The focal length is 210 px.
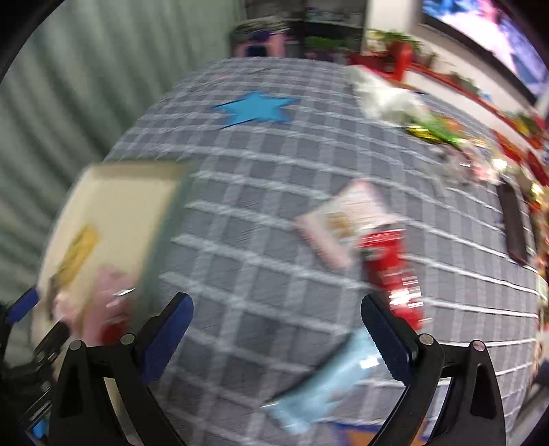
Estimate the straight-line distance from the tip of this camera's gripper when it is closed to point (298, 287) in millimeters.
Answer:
36

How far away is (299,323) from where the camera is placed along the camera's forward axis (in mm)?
149

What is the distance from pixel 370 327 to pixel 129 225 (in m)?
0.237

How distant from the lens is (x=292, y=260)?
17.0 centimetres

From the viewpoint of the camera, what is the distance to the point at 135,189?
214mm

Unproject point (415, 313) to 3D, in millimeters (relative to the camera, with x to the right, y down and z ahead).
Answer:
(105, 59, 126)

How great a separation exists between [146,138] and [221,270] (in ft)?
0.838

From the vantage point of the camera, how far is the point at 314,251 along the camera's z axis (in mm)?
172

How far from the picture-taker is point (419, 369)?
49 mm

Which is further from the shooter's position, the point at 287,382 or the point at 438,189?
the point at 438,189

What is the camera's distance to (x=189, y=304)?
9.8cm

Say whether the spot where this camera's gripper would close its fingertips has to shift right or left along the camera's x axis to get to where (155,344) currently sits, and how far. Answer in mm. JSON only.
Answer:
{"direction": "left", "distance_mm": 47}

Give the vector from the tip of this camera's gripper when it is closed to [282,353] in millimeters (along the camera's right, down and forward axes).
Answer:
(4, 51, 11)

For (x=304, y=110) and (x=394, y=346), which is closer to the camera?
(x=394, y=346)

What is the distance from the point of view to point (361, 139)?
0.754ft

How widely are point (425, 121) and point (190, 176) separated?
0.337m

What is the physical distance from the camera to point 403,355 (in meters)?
0.060

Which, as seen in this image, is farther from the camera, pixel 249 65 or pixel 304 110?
pixel 249 65

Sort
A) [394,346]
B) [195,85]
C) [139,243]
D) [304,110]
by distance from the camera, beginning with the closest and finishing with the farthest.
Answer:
[394,346] → [139,243] → [304,110] → [195,85]

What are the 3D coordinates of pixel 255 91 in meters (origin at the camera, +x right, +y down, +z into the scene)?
(-0.033, -0.238, 0.295)

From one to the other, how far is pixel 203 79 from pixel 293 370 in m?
0.505

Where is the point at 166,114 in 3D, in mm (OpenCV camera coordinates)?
(-187, -205, 285)

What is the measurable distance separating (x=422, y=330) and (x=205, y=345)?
18.1 centimetres

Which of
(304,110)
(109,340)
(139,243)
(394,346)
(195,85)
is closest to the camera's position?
(394,346)

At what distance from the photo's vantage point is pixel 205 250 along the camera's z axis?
0.584 ft

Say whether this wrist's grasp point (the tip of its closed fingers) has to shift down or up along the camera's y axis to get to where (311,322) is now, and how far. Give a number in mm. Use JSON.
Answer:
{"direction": "down", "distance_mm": 29}

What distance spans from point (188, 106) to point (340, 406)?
1.424ft
